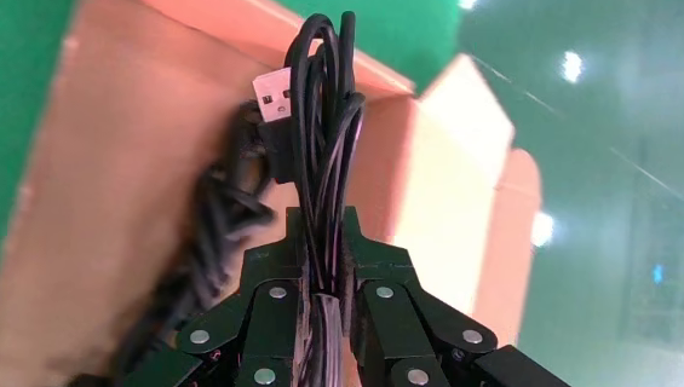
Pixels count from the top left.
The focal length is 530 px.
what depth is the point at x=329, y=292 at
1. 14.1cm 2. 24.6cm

1. 14.1cm

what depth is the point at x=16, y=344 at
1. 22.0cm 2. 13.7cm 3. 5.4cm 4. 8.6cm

1. 22.0cm

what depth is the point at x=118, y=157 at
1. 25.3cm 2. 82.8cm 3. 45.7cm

1. 25.3cm

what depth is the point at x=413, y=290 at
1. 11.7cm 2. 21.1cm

1. 11.7cm

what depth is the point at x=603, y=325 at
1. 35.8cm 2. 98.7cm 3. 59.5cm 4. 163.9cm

3. 59.5cm

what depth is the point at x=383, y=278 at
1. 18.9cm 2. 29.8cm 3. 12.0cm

3. 12.0cm

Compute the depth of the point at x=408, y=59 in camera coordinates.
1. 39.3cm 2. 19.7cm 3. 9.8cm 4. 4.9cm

1. 39.3cm

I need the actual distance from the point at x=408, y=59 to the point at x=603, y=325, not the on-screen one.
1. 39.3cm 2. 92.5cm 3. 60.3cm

1. 39.3cm

